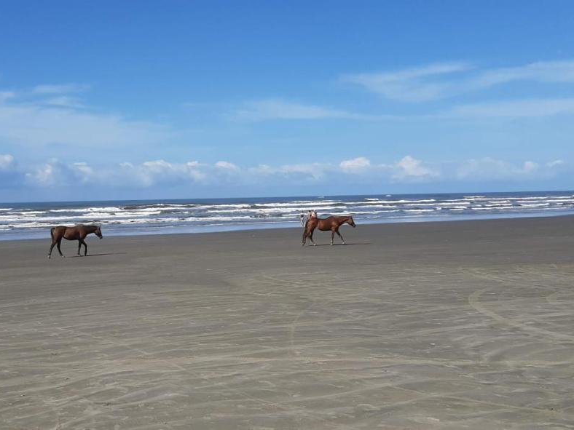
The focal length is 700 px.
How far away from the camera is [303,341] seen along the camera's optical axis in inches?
298

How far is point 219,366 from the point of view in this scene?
21.1 feet

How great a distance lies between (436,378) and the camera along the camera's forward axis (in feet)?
19.7

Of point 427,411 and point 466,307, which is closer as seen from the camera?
point 427,411

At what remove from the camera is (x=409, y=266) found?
15417 mm

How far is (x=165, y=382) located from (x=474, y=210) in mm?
52343

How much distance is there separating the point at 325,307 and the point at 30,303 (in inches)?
183

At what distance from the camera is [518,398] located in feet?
17.8

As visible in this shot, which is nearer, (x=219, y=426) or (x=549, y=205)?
(x=219, y=426)

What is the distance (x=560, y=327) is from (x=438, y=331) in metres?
1.42

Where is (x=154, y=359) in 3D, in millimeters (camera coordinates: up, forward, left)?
(-1416, 6722, 1291)

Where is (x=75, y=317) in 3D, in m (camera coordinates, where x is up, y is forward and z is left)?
(-1.40, 9.30, 2.88)

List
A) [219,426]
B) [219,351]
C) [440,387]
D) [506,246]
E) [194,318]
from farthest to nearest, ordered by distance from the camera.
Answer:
[506,246], [194,318], [219,351], [440,387], [219,426]

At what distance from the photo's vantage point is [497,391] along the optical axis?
562cm

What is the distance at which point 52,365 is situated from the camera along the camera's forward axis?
651 cm

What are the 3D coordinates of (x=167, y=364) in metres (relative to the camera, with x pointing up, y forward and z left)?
(-1.41, 6.49, 1.13)

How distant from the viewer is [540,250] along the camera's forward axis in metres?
19.2

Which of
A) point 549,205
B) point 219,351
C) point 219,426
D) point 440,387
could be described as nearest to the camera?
point 219,426

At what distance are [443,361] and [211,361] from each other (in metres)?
2.18

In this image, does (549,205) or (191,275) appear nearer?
(191,275)

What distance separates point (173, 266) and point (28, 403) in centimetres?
1134

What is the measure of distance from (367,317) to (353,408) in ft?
12.9

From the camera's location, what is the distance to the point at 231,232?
1213 inches
